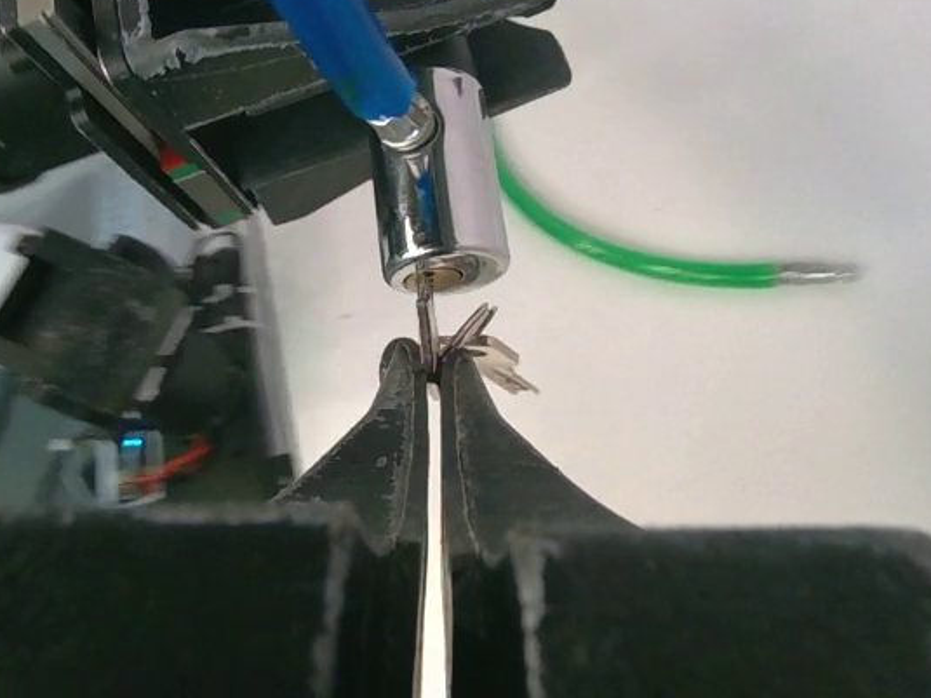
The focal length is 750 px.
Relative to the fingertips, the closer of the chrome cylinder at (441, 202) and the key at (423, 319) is the key.
